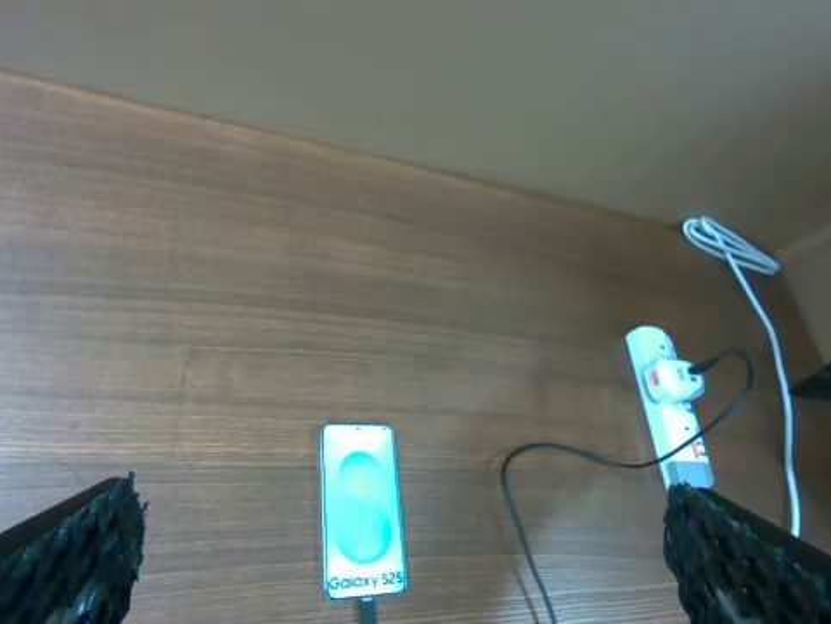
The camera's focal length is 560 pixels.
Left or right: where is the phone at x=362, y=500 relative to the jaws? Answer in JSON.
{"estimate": "left"}
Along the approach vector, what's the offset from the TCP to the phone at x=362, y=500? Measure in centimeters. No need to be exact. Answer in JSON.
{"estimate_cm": 30}
